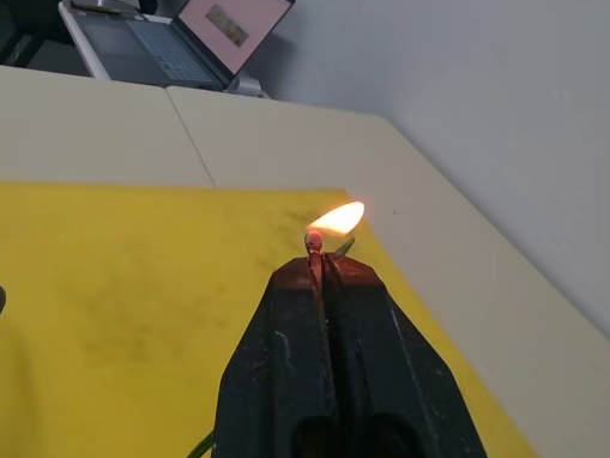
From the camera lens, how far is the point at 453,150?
70.3cm

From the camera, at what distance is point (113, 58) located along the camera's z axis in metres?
0.854

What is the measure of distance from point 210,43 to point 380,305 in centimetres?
102.8

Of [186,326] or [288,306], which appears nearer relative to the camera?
[288,306]

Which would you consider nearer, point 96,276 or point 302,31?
point 96,276

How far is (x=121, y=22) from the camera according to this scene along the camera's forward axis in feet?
3.250

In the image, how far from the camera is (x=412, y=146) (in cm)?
74.8

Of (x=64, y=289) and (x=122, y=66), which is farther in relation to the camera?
(x=122, y=66)

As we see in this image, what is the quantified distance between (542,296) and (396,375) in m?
0.563

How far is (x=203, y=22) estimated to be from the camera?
3.346 ft

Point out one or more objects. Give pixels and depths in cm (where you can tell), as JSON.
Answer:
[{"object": "laptop", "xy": [200, 34], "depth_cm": 101.4}, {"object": "burning match", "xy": [314, 246]}]

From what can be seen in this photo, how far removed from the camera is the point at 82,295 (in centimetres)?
28.3

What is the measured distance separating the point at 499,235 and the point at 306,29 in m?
0.566

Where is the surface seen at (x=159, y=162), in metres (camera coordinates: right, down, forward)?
(-0.139, -0.063, 0.438)

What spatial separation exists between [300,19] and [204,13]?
239mm

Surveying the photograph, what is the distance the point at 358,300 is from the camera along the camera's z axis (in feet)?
0.246

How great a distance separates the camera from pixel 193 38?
102.6 centimetres

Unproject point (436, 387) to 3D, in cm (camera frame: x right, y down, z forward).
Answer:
(1.8, 2.2, 6.5)
